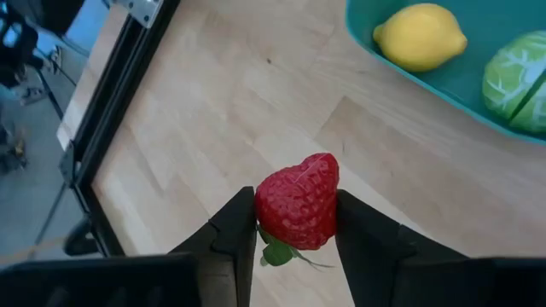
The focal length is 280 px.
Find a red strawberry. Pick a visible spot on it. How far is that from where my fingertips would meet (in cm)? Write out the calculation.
Where the fingertips would meet: at (300, 204), depth ≈ 11.0 cm
Red strawberry: at (294, 199), depth ≈ 9.0 cm
Forward = object depth − fingertip depth = 9.0 − 11.0 = -2.0 cm
Right of the fingertips ≈ -0.4 cm
Down from the fingertips ≈ -0.5 cm
Distance = √(forward² + right² + down²) = √((-2.0)² + (-0.4)² + (-0.5)²) = 2.1 cm
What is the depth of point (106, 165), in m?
0.436
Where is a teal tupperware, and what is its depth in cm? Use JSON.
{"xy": [496, 20], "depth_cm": 18.4}
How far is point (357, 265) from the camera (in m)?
0.081
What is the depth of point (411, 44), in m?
0.178
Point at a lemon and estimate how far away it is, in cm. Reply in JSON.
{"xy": [420, 38], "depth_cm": 17.4}
